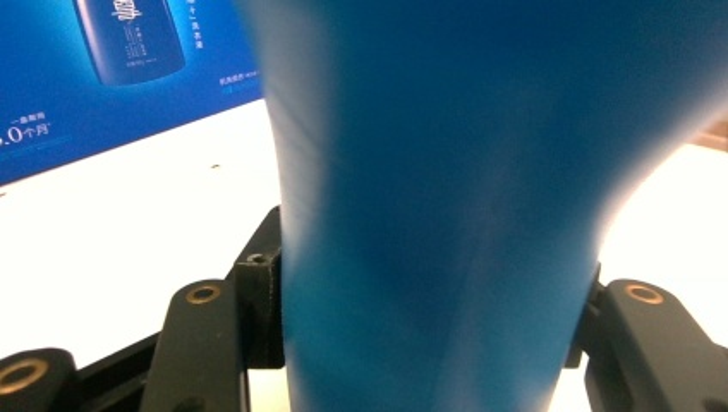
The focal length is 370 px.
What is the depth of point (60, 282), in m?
0.183
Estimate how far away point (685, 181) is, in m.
0.270
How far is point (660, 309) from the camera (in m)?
0.065
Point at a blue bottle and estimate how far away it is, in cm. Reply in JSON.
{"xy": [129, 31], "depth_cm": 27.1}
